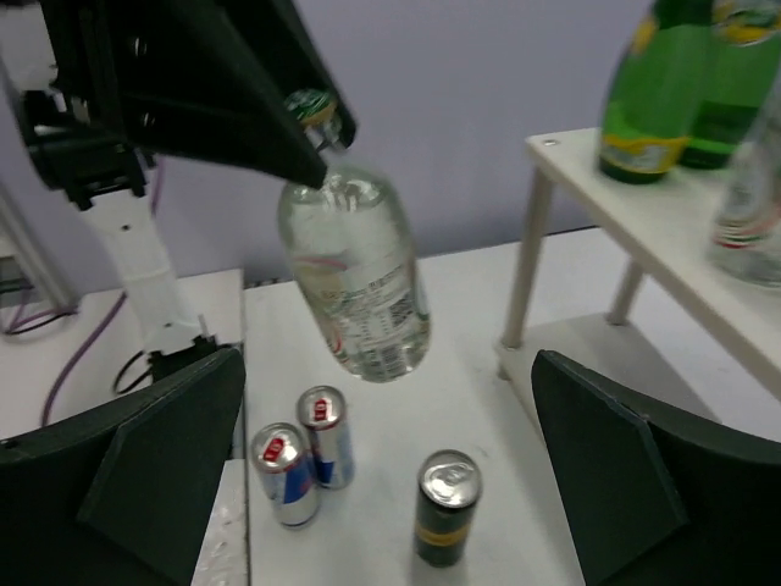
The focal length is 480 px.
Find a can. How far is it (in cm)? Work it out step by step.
Position in the image: (321, 408)
Endpoints: (309, 440), (349, 434)
Span in the image = sqrt((349 - 309)^2 + (440 - 434)^2) = 40 px
Physical span: about 4.3 cm
Depth = focal length * physical span / span in the image = 480 * 4.3 / 40 = 51.6 cm
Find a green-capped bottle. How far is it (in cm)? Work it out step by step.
Position in the image: (654, 98)
Endpoints: (615, 73), (701, 102)
Span in the image = sqrt((701 - 615)^2 + (102 - 73)^2) = 91 px
Physical span: about 6.4 cm
Depth = focal length * physical span / span in the image = 480 * 6.4 / 91 = 33.8 cm
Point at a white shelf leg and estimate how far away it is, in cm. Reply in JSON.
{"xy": [632, 277], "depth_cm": 60.3}
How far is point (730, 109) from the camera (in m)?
0.36
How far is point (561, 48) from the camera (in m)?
0.75
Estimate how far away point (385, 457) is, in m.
0.59
